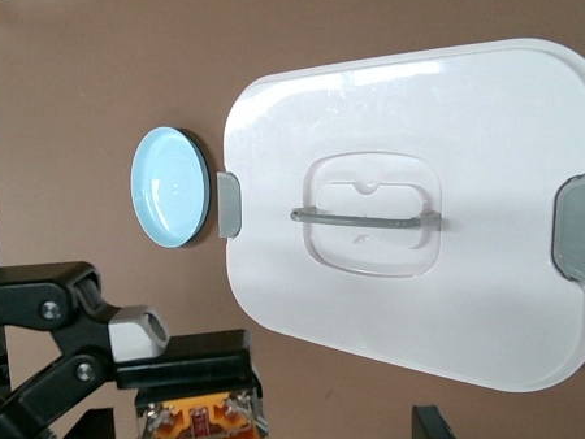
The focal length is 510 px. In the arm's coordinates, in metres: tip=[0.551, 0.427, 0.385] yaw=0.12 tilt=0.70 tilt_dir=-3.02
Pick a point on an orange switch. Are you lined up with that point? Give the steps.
Orange switch: pixel (199, 438)
Going straight down, the gripper lands at: (263, 416)
Gap right in the image ≈ 0.002 m
Gap up in the image ≈ 0.005 m (measured in the arm's xy plane; from this camera angle, the point appears below the landing spot)
Image right, in the arm's axes = (cos(yaw), sin(yaw)) = (cos(0.12), sin(0.12)) = (0.993, 0.120)
Image up, in the arm's axes = (-sin(yaw), cos(yaw)) = (-0.120, 0.993)
Move = gap right × image right + gap up × image up = 0.002 × (0.993, 0.120) + 0.005 × (-0.120, 0.993) = (0.001, 0.005) m
Target = tip + move = (0.551, 0.427) + (0.001, 0.005) = (0.552, 0.432) m
Distance to move = √(0.001² + 0.005²) = 0.005 m
Lined up (within 0.02 m)? 0.005 < 0.02, so yes
